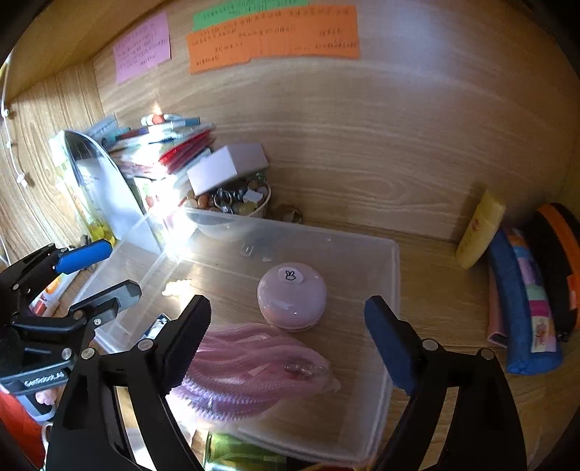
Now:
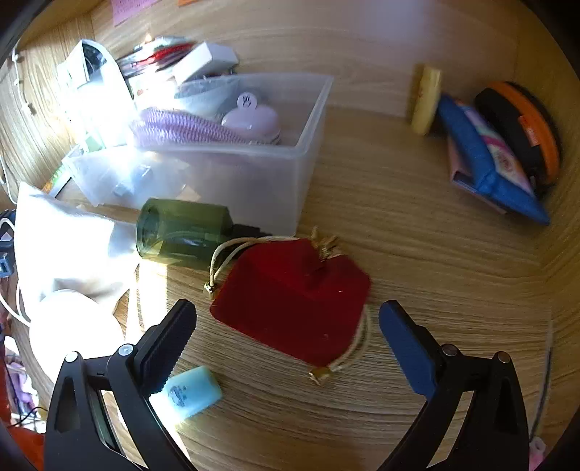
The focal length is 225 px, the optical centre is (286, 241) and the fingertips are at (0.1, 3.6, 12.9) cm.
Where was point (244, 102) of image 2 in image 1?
[287, 276]
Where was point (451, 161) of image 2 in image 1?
[491, 313]
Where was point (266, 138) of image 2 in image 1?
[312, 322]
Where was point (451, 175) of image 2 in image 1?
[489, 334]
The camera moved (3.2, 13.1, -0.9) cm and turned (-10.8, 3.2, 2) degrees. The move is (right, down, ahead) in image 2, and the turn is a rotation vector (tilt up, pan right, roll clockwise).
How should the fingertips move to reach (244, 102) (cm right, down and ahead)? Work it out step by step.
Match in image 1: (287, 276)
Lens distortion: too large to triangulate
Depth ~ 18.8 cm
Right of the camera ~ -4.2 cm
Down from the camera ~ -13.7 cm
From the fingertips = (right, down, depth) - fingertips = (-4.2, -13.7, 18.8) - (0.1, 3.6, 12.9) = (-4.3, -17.3, 5.9) cm
Is that point where the fingertips would close? no
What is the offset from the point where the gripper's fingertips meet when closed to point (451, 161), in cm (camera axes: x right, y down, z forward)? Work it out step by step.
Match in image 1: (491, 313)
Lens distortion: too large to triangulate
Depth ~ 19.1 cm
Right of the camera ~ 18.7 cm
Down from the camera ~ -9.0 cm
From the fingertips = (right, down, depth) - fingertips = (18.7, -9.0, 19.1) - (0.1, 3.6, 12.9) = (18.6, -12.6, 6.2) cm
Is that point where the fingertips would close? no
